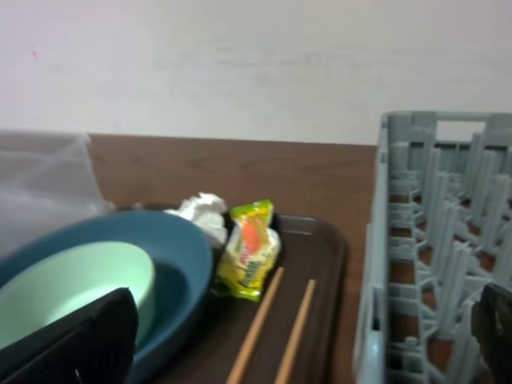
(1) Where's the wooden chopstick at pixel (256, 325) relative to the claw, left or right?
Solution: Left!
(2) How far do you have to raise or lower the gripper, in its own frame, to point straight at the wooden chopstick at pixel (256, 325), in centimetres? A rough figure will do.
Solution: Move the gripper 15 cm down.
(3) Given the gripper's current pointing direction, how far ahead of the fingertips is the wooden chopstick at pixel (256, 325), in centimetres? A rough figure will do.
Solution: Close to 14 cm.
